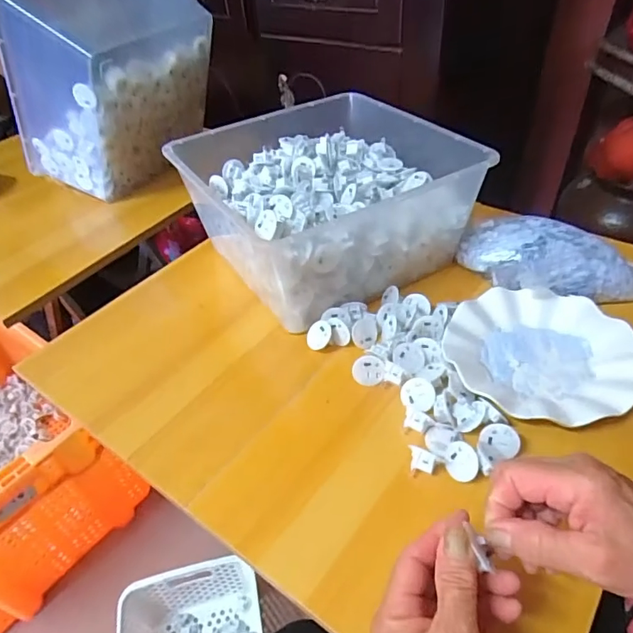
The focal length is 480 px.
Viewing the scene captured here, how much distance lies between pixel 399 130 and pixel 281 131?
0.548ft

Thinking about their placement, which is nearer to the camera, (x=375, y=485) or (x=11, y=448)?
(x=375, y=485)

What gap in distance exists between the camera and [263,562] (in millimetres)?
357

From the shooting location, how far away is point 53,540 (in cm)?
80.4

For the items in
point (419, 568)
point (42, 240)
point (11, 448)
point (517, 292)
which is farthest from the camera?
point (11, 448)

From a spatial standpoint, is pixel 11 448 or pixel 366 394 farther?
pixel 11 448

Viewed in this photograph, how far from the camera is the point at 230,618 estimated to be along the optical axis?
765 mm

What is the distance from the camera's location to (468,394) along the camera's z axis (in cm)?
44.7

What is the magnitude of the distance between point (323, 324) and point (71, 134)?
533 millimetres

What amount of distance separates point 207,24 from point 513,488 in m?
0.81

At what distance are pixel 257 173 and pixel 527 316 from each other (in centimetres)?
38.6

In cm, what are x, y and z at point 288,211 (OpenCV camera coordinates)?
(-2.9, -11.0, 51.6)

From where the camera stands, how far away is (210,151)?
66.6cm

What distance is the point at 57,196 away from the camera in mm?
895

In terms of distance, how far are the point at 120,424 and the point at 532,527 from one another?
1.255 ft

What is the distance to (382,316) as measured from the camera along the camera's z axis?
21.18 inches

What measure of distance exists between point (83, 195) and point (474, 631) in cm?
88.9

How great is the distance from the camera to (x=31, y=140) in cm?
80.5

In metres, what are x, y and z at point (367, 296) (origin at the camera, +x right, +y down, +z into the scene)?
(0.060, -0.023, 0.571)

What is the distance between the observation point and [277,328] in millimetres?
563

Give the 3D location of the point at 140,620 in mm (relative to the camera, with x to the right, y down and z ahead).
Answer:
(-291, 505, 769)

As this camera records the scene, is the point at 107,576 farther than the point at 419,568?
Yes

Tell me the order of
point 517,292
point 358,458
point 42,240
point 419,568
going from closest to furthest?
point 419,568 < point 358,458 < point 517,292 < point 42,240
